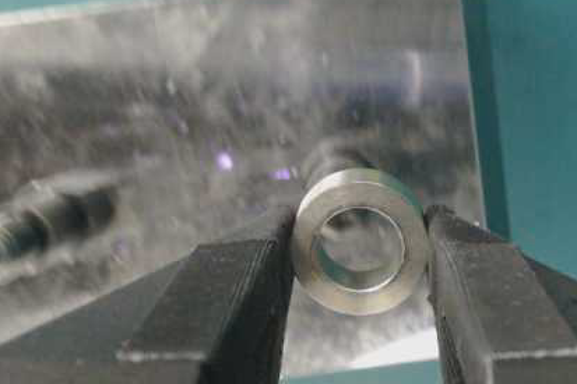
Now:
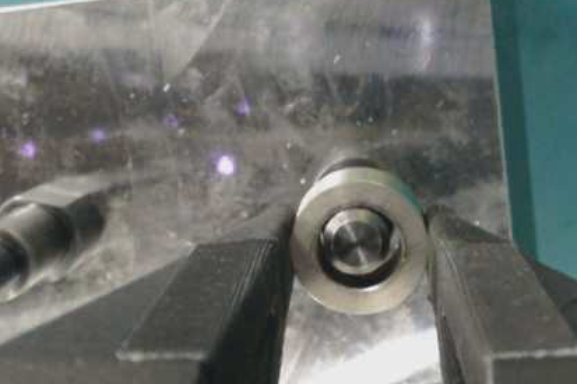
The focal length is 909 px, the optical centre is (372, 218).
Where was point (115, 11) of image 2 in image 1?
[123, 17]
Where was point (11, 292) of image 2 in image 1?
[33, 269]
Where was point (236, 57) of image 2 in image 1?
[234, 59]
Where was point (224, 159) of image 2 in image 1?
[223, 154]
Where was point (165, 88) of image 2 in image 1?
[170, 88]
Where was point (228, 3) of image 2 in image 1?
[226, 8]
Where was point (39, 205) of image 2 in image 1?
[58, 193]
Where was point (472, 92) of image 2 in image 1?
[448, 91]
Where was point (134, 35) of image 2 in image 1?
[142, 38]
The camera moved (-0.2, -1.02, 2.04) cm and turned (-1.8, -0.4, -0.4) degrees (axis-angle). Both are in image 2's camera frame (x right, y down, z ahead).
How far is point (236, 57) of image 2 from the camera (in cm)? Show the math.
In image 1: (234, 59)
Lens distortion: small
Without the rotation = (234, 59) rotated by (1.8, 0.4, 0.4) degrees = (241, 29)
Disparity in y = 29 - 57 = -28 px
Pixels from centre = 29 - 218 = -189 px
Depth = (focal length * move down - pixels from centre * move ahead) / disparity = (909 * (-1.02) - (-189) * 2.04) / (-28) = (-927.18 - (-385.56)) / (-28) = -541.62 / (-28) = 19.3 cm
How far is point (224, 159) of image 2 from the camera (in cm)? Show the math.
In image 1: (223, 154)
Lens distortion: small
Without the rotation = (223, 154) rotated by (1.8, 0.4, 0.4) degrees = (230, 124)
Disparity in y = 124 - 159 = -35 px
Pixels from centre = 124 - 218 = -94 px
Depth = (focal length * move down - pixels from centre * move ahead) / disparity = (909 * (-1.02) - (-94) * 2.04) / (-35) = (-927.18 - (-191.76)) / (-35) = -735.42 / (-35) = 21.0 cm
